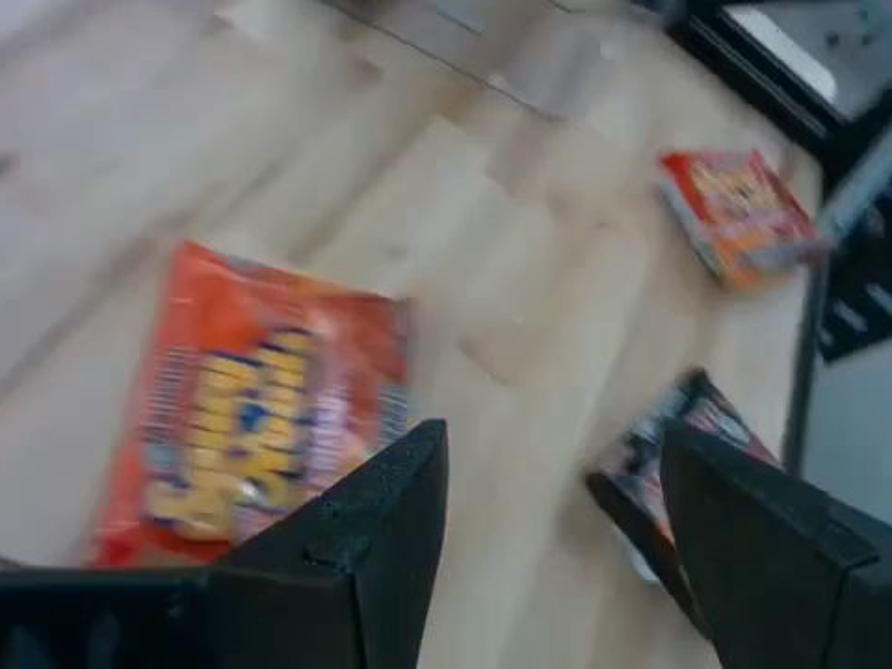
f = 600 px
Operator: From the camera's perspective, if the gripper moves sideways to knock the dark packet at x=645, y=452 aside, is the gripper side closest to the dark packet at x=645, y=452 its right or left?
Robot: right
Operator: Is nudging the red packet at x=257, y=428 to the right in the camera frame the way to close the gap between it and the gripper?
Robot: yes
Operator: Is the gripper's left side, from the camera's view, the side facing the dark packet at x=645, y=452?
Robot: no
